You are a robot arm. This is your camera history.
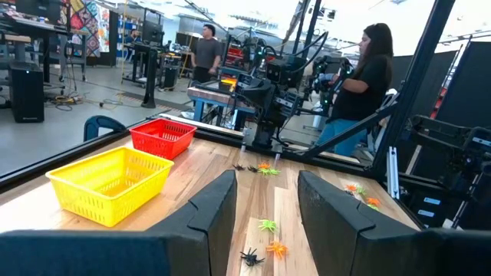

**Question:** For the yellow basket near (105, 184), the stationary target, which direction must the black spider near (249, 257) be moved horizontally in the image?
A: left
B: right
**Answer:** A

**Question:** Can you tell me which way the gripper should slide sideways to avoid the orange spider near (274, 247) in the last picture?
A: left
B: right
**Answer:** A

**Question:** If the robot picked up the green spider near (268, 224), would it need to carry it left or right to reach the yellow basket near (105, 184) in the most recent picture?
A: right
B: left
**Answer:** B

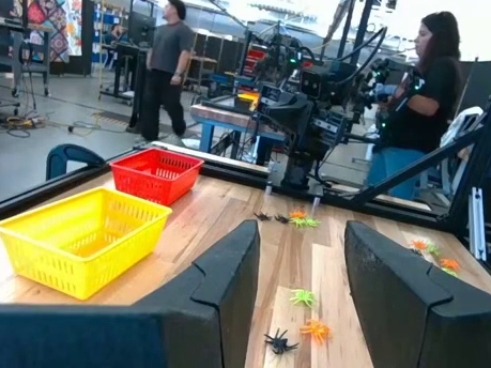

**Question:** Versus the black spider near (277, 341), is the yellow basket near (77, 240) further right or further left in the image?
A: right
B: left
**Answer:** B

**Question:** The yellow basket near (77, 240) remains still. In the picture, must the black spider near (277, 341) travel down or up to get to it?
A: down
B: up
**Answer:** B

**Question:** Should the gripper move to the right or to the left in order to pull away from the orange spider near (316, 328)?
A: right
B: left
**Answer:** B

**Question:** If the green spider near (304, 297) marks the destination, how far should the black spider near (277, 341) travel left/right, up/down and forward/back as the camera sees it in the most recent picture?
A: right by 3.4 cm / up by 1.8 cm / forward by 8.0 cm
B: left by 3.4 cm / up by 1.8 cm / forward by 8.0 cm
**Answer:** A

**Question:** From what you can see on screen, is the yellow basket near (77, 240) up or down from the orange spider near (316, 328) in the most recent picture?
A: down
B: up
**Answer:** B

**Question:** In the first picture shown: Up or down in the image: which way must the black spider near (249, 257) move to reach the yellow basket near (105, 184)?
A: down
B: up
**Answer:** B

